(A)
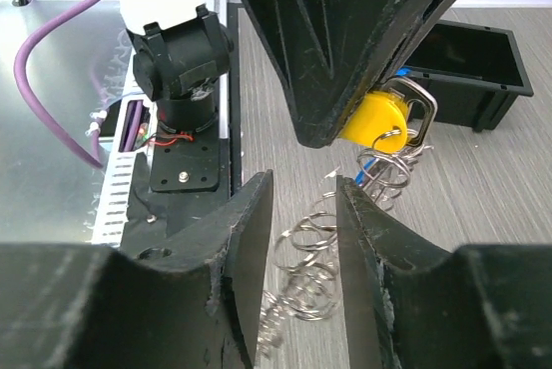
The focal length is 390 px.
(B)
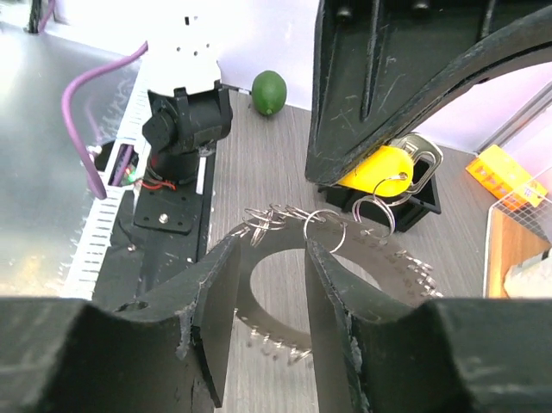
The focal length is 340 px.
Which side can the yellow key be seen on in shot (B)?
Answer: right
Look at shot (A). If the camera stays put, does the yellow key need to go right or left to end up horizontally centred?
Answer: left
